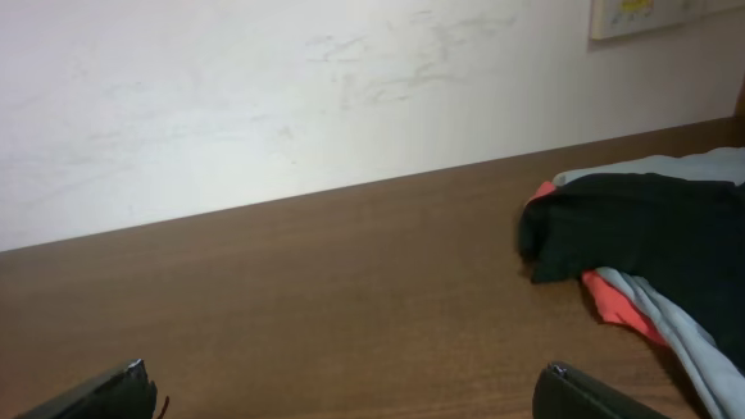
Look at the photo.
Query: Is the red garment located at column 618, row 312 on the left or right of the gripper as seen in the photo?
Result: Looks like right.
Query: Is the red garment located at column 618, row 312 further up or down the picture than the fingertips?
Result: In the picture, the red garment located at column 618, row 312 appears further up.
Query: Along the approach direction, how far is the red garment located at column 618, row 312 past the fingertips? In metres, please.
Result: Roughly 0.180 m.
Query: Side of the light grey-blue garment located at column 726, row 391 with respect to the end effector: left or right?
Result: It's right for the light grey-blue garment located at column 726, row 391.
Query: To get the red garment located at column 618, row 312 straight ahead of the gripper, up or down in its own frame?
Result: To aim directly at the red garment located at column 618, row 312, the end effector must shift, in its own frame, down.
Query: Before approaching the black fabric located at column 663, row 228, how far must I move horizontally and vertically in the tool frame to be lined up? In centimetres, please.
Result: The sideways and vertical offset from the gripper's axis to the black fabric located at column 663, row 228 is 26.2 cm to the right and 6.9 cm down.
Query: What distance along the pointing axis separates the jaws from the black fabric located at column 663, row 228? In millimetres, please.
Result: About 238 mm.
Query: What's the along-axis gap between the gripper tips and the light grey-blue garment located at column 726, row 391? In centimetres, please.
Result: Roughly 10.2 cm.
